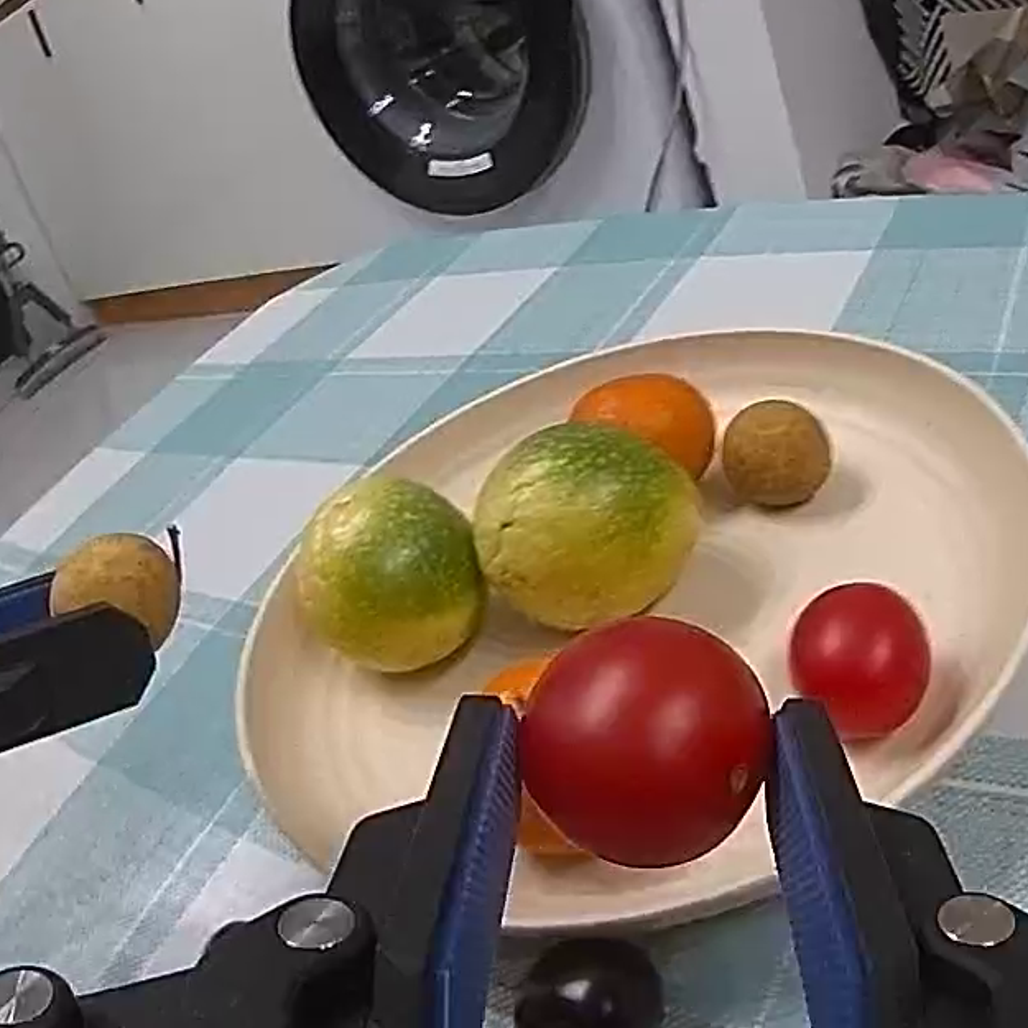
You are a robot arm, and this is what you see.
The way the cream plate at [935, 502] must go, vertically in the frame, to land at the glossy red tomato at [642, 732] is down.
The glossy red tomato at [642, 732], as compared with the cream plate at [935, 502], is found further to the left in the image.
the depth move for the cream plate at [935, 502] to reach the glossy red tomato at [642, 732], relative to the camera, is closer
